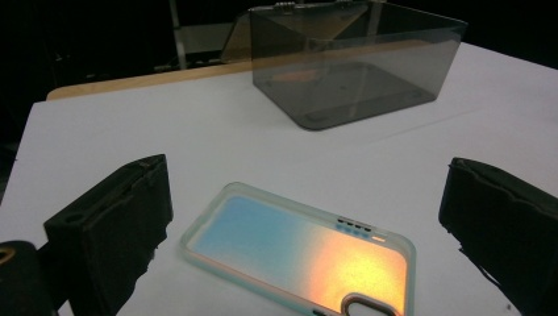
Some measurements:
For my depth test, please say which of the point at (395, 196) and the point at (294, 48) is the farther object. Answer: The point at (294, 48) is the farther one.
How far does the camera sit from the phone case at (299, 253)? Answer: Roughly 0.196 m.
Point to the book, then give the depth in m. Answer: I can't answer that: there isn't a book in the photo.
Tell me the distance from the viewpoint to the box at (355, 62). Answer: Estimated at 0.288 m.
